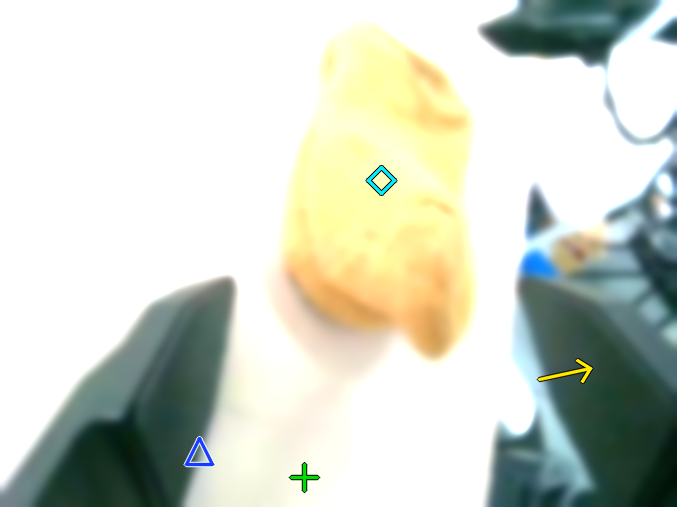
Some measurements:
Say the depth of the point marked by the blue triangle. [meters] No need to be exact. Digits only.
0.08

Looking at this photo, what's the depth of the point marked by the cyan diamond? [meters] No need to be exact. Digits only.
0.11

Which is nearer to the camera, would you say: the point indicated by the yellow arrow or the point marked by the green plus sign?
point indicated by the yellow arrow

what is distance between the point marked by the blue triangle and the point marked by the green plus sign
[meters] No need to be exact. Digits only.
0.04

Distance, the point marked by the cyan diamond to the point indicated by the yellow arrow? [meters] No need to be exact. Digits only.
0.07

